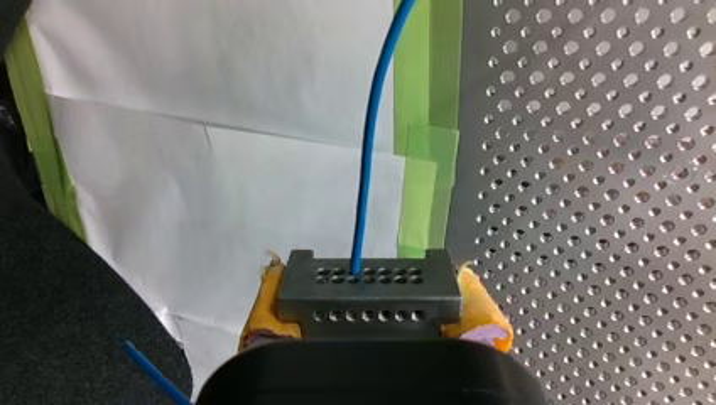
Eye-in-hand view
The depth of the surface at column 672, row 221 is 36.4 centimetres.
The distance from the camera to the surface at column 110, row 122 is 51.3 centimetres.
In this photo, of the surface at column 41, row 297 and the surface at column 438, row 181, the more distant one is the surface at column 41, row 297.
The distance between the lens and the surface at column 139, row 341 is 60.1 centimetres.
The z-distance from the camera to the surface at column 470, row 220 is 41.4 centimetres.
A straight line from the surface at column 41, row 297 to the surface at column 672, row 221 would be 58.8 centimetres long.
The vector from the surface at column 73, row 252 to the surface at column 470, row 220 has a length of 45.2 centimetres.
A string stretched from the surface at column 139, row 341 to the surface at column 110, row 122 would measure 25.8 centimetres.
